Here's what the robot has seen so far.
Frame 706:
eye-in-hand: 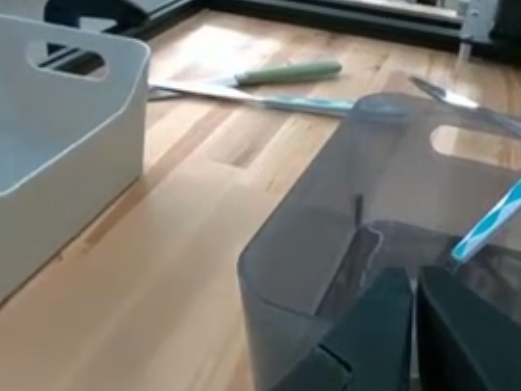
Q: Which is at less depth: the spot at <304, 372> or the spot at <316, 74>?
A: the spot at <304, 372>
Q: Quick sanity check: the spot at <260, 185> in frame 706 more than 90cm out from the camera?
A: nope
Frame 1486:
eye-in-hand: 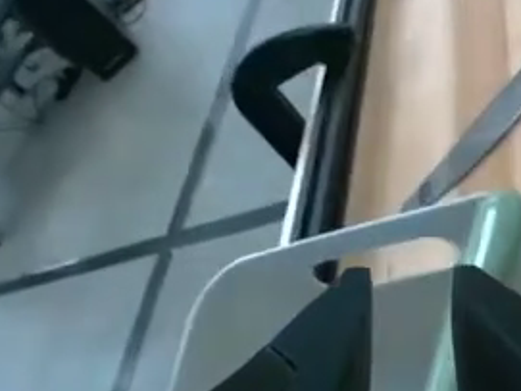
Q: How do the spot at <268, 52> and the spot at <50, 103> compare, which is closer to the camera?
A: the spot at <268, 52>
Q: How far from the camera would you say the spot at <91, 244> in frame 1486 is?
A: 245.0cm
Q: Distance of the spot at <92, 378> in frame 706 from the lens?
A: 28.0cm
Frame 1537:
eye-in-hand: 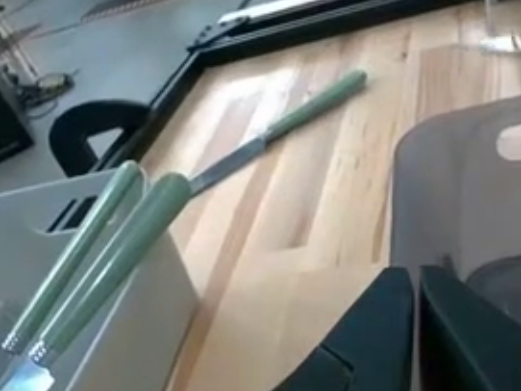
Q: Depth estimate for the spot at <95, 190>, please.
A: 35.7cm
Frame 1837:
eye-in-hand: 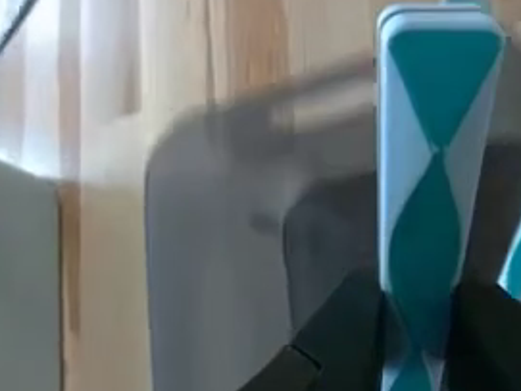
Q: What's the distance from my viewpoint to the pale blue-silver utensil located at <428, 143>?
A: 7.5cm
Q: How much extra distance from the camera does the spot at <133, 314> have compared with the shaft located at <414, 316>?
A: 23.4cm
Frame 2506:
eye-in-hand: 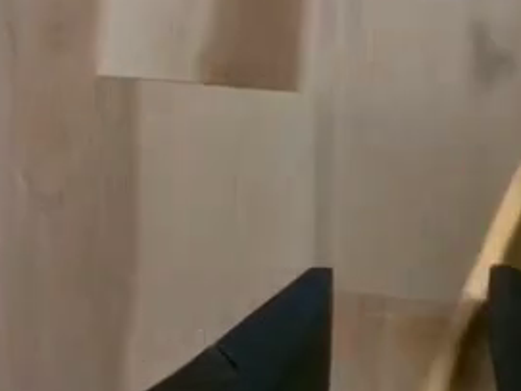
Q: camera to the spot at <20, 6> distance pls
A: 14.0cm
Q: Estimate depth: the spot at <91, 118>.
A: 13.7cm
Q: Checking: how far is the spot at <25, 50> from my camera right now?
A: 14.0cm
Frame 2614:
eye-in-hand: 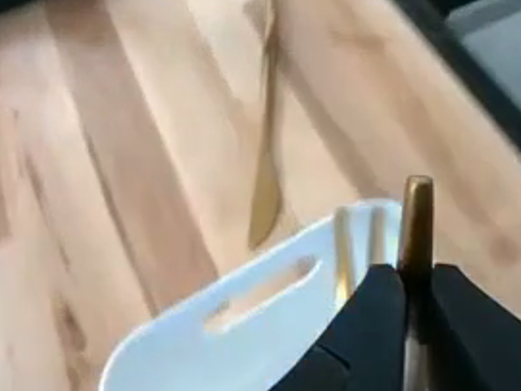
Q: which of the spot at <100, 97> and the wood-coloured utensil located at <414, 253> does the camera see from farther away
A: the spot at <100, 97>
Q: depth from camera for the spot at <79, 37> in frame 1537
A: 465.8cm
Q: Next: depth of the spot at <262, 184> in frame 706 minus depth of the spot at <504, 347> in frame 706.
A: 34.7cm
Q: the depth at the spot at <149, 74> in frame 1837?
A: 34.8cm
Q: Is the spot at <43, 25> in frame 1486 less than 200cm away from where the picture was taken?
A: nope
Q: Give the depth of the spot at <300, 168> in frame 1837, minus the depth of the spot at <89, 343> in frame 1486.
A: -177.4cm
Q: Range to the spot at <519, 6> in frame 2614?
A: 145.5cm
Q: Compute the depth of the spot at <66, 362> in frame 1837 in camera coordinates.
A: 33.9cm
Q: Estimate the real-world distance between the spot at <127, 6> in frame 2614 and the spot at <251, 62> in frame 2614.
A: 11.5cm
